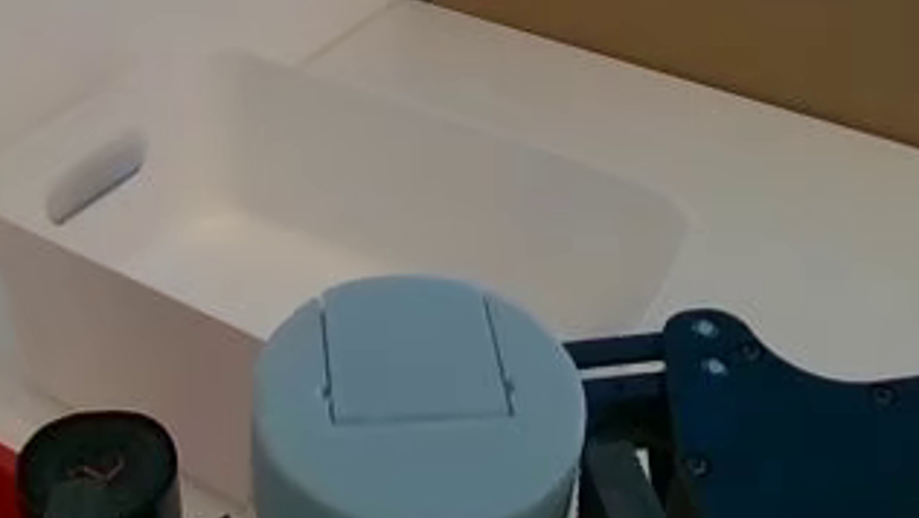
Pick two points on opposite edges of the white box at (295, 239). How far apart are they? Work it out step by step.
Real size ≈ 26.3 cm
Edges: (28, 358), (515, 143)
Size in the image = √((515 − 28)² + (358 − 143)²) = 532 px
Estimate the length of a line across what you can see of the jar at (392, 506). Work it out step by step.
Real size ≈ 4.3 cm
Edges: (257, 506), (568, 506)
Size in the image = 568 − 257 = 311 px
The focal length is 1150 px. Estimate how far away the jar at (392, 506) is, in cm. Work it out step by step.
Distance from the camera = focal length × real size / size in the image = 1150 × 4.3 / 311 = 15.9 cm
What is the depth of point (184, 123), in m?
0.657
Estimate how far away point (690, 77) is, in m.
0.871
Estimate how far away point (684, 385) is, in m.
0.219
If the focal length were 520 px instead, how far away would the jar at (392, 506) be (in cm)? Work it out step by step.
Distance from the camera = focal length × real size / size in the image = 520 × 4.3 / 311 = 7.2 cm
